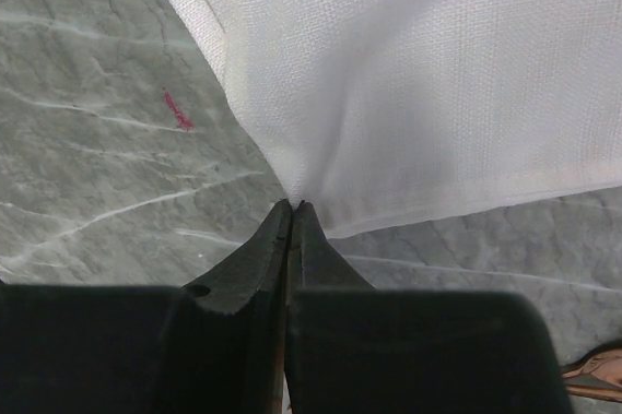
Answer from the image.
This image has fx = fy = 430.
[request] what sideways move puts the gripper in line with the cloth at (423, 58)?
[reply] Looks like 37 millimeters to the right.
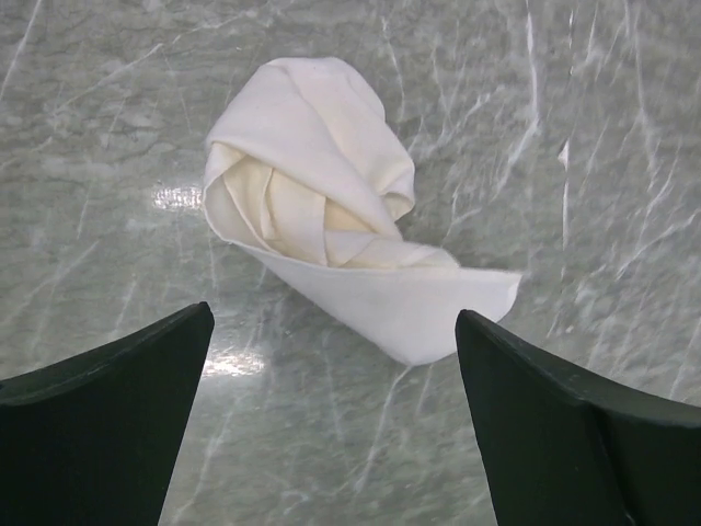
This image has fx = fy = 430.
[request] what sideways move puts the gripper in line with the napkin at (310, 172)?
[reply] Looks like 22 millimeters to the left.
